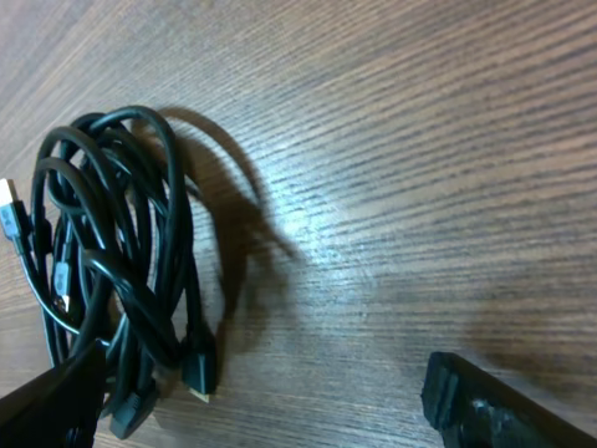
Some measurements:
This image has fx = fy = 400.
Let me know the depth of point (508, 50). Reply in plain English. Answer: It's 10.1 cm away.
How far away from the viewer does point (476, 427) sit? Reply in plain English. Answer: 7.7 cm from the camera.
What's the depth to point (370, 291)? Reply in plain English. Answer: Roughly 12.4 cm.
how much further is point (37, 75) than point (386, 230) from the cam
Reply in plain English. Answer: Something like 13.2 cm.
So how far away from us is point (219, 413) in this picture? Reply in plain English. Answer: It's about 16.3 cm away.
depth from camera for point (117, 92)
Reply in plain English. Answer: About 19.9 cm from the camera.
